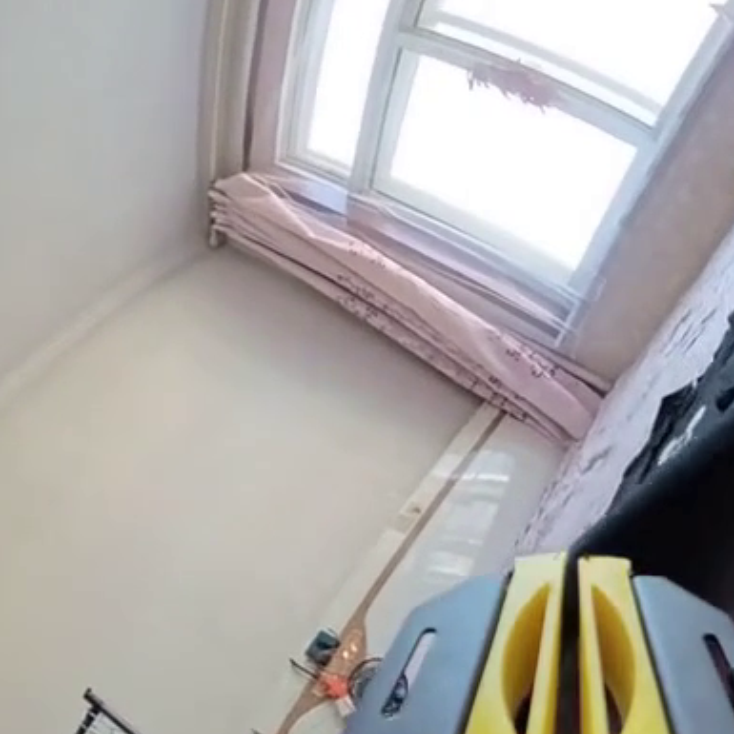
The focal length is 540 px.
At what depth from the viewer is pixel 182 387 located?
3053 mm

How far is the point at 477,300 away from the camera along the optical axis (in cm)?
304.8

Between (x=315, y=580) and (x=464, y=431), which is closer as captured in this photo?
(x=315, y=580)

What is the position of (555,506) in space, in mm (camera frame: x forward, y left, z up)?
(2013, -750, -543)

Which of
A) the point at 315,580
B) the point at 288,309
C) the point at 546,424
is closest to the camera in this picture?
the point at 315,580

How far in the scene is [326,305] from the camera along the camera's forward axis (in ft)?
11.626

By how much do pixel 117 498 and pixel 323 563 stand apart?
109.7cm

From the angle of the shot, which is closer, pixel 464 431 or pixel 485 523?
pixel 485 523

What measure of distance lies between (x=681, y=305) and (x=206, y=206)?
10.459ft

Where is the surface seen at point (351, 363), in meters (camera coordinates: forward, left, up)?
(3.230, 0.088, 0.025)

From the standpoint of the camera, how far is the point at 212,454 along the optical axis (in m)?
2.765

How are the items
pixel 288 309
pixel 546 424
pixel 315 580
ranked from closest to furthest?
1. pixel 315 580
2. pixel 546 424
3. pixel 288 309

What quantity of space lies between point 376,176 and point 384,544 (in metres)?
2.226

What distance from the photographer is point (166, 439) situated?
9.227 ft

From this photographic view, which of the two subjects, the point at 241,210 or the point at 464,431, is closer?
the point at 464,431

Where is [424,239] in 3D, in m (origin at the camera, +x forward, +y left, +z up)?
(3.233, -0.302, 0.752)

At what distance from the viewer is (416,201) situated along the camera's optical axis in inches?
131.97

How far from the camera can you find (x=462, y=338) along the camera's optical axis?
295.0cm

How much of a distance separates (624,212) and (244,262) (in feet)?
8.172

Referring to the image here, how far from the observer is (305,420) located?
2.936 metres

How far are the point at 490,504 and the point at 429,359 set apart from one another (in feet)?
3.163

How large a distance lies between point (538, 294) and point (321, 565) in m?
1.837

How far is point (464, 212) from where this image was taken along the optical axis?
10.499 feet
